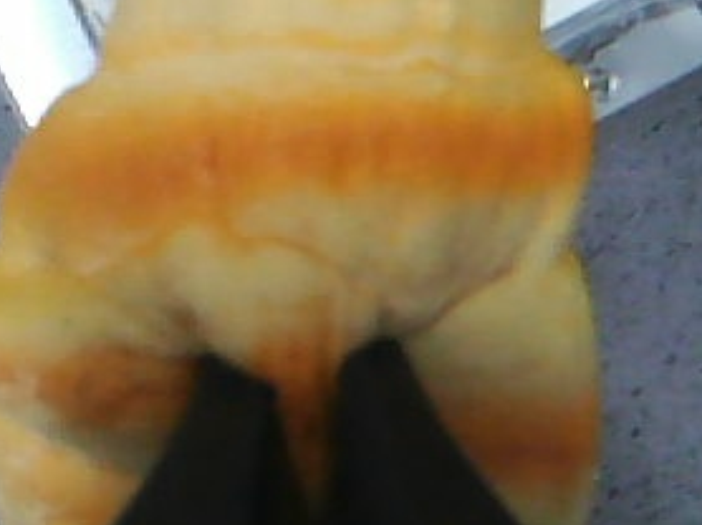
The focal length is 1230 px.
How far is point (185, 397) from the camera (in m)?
0.11
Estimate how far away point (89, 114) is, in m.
0.12
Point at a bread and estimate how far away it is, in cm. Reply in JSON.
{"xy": [321, 147], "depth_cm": 10.6}
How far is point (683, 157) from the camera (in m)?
0.30
